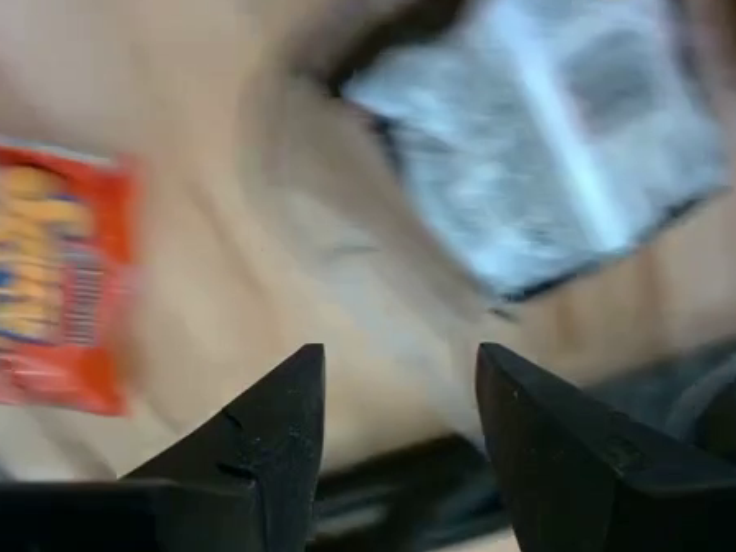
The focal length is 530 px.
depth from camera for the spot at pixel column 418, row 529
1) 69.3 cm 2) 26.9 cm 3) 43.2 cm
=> 2) 26.9 cm
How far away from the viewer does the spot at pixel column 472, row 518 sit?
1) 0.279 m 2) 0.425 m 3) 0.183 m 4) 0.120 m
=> 1) 0.279 m
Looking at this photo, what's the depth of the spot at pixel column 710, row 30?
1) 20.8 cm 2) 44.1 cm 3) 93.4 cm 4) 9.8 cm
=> 1) 20.8 cm
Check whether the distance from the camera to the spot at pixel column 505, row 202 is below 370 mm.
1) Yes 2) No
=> 1) Yes
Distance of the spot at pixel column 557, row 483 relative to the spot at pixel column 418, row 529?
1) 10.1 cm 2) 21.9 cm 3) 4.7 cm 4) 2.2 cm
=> 2) 21.9 cm
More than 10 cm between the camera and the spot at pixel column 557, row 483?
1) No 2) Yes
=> 1) No
